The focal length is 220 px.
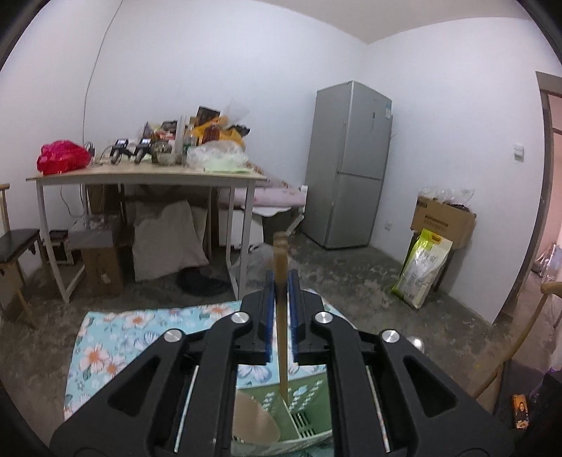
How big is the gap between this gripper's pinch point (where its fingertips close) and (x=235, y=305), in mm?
330

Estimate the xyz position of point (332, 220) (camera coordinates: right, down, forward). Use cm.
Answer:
(46.5, -3.0, 197.2)

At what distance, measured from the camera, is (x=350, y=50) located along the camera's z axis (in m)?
2.04

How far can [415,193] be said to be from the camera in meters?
1.80

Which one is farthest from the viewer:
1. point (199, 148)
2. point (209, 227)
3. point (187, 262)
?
point (209, 227)

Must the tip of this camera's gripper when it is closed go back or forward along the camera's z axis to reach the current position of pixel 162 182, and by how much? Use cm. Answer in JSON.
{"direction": "forward", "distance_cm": 61.9}

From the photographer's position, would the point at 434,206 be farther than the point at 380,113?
No

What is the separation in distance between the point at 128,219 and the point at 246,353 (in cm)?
168.2

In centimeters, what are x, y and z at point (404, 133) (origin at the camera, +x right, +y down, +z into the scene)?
(125.7, -93.0, 182.8)

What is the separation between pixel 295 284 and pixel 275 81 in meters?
2.35

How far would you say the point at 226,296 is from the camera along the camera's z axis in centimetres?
118.8

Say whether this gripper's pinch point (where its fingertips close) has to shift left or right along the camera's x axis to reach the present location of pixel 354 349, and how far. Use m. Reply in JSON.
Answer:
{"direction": "right", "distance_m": 0.024}

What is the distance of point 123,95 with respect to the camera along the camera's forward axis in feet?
4.53

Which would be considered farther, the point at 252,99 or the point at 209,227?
the point at 252,99

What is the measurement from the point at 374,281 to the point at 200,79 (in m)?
2.40

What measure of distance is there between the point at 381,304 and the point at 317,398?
52.68 inches

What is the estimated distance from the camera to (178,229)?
4.250 feet

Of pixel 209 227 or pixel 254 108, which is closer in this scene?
pixel 209 227

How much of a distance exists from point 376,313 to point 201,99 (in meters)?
2.28

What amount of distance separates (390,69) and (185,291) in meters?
2.94

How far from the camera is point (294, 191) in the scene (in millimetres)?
2124

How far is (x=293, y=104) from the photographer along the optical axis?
6.732ft

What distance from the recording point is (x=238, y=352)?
66mm

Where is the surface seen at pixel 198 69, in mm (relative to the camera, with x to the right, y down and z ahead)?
(-815, -1499, 1589)

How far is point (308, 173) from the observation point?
2.29m

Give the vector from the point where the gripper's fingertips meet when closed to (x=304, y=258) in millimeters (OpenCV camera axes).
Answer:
(194, 263, 1724)

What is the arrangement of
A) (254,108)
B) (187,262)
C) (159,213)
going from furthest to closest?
(254,108) → (187,262) → (159,213)
